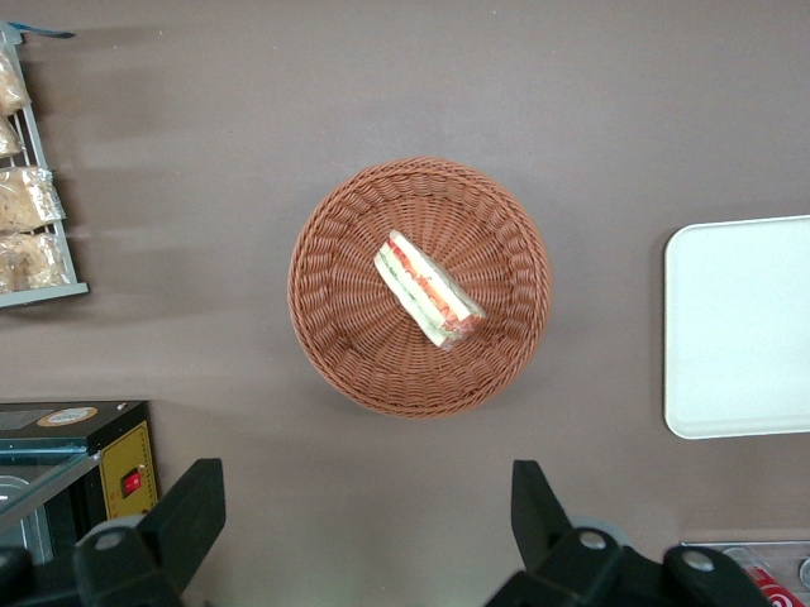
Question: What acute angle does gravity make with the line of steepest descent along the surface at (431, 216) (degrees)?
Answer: 89 degrees.

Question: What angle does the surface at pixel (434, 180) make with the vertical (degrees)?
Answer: 28 degrees.

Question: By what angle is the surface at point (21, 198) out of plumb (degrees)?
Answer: 84 degrees.

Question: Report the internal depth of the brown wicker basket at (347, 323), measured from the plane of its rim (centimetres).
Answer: 5 cm.

